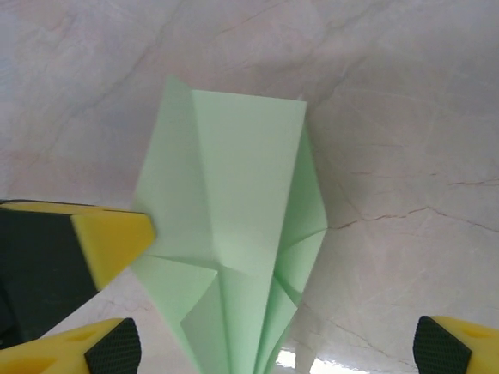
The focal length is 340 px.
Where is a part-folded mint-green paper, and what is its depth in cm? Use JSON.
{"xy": [228, 190], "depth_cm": 17.2}
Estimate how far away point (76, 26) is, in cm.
38.5
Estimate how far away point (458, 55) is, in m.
0.17
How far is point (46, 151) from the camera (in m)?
0.41
